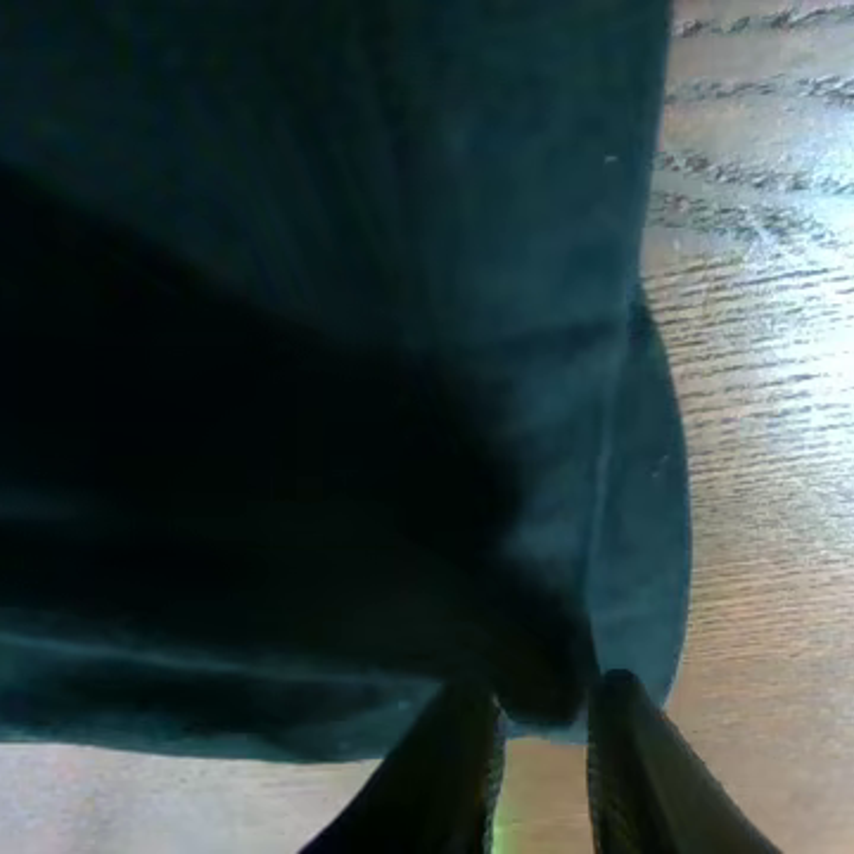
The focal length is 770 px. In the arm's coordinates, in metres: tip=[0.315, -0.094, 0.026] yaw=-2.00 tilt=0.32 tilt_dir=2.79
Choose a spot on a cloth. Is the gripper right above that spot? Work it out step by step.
Cloth: at (243, 466)
Where the gripper would land: (538, 508)
Offset right in the image ≈ -0.044 m
Offset up in the image ≈ 0.009 m
Image right, in the arm's axes = (cos(yaw), sin(yaw)) = (cos(-2.00), sin(-2.00)) = (-0.416, -0.909)
Image up, in the arm's axes = (-sin(yaw), cos(yaw)) = (0.909, -0.416)
Move = offset right * image right + offset up * image up = -0.044 * (-0.416, -0.909) + 0.009 * (0.909, -0.416) = (0.026, 0.036) m
Goal = tip + move = (0.315, -0.094) + (0.026, 0.036) = (0.341, -0.058) m
Distance to move = sqrt(0.026^2 + 0.036^2) = 0.044 m
Lined up (within 0.02 m)? 0.044 >= 0.02, so no
